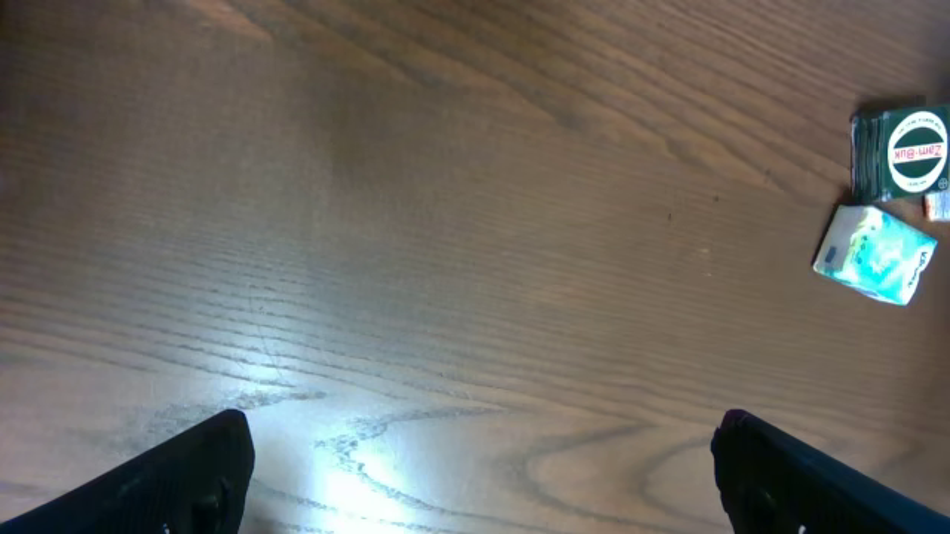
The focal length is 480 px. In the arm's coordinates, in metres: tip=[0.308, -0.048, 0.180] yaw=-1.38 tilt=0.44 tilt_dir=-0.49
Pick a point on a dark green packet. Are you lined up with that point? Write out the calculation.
Dark green packet: pixel (898, 135)
Spot straight below the gripper: (381, 288)
Gap right in the picture ≈ 0.361 m
Gap up in the picture ≈ 0.100 m
Picture right, in the arm's axes = (cos(yaw), sin(yaw)) = (cos(-1.38), sin(-1.38)) = (0.190, -0.982)
Picture up, in the arm's axes = (-sin(yaw), cos(yaw)) = (0.982, 0.190)
Move = gap right · picture right + gap up · picture up = 0.361 · (0.190, -0.982) + 0.100 · (0.982, 0.190) = (0.167, -0.336) m
Goal = tip + move = (0.308, -0.048) + (0.167, -0.336) = (0.475, -0.384) m
Distance to move = √(0.167² + (-0.336)²) = 0.375 m
Lined up (within 0.02 m)? 0.375 ≥ 0.02, so no
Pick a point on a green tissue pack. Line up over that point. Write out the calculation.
Green tissue pack: pixel (876, 252)
Spot straight below the gripper: (381, 288)
Gap right in the picture ≈ 0.352 m
Gap up in the picture ≈ 0.017 m
Picture right, in the arm's axes = (cos(yaw), sin(yaw)) = (cos(-1.38), sin(-1.38)) = (0.190, -0.982)
Picture up, in the arm's axes = (-sin(yaw), cos(yaw)) = (0.982, 0.190)
Move = gap right · picture right + gap up · picture up = 0.352 · (0.190, -0.982) + 0.017 · (0.982, 0.190) = (0.084, -0.342) m
Goal = tip + move = (0.308, -0.048) + (0.084, -0.342) = (0.392, -0.390) m
Distance to move = √(0.084² + (-0.342)²) = 0.352 m
Lined up before moving (within 0.02 m)? 0.352 ≥ 0.02, so no
